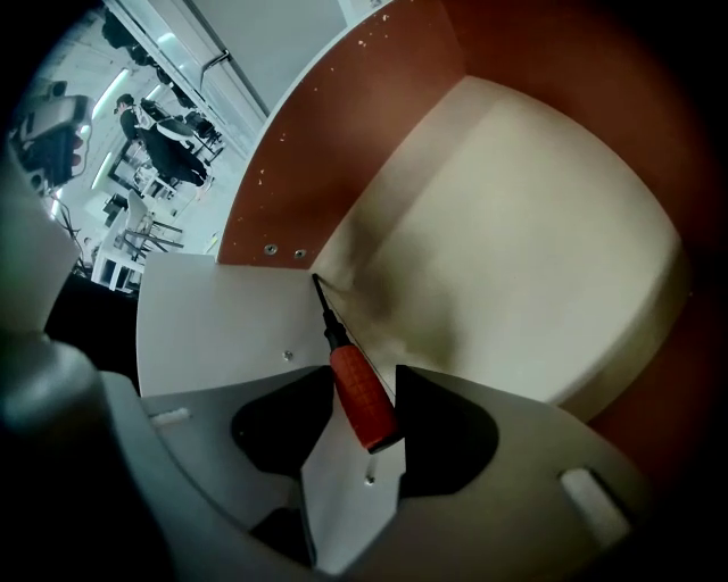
How far from the camera would you say the spot at pixel <363, 129> is (cm)? A rough figure will do. Spell it out.
Answer: eleven centimetres
Work out which of the spot at pixel <341, 382> and the spot at pixel <319, 160> is closer to the camera.
Answer: the spot at pixel <341, 382>
How far is the spot at pixel <499, 334> from me, looking through this camera (cm)? A rough figure will do. Spell it out.
Answer: eleven centimetres
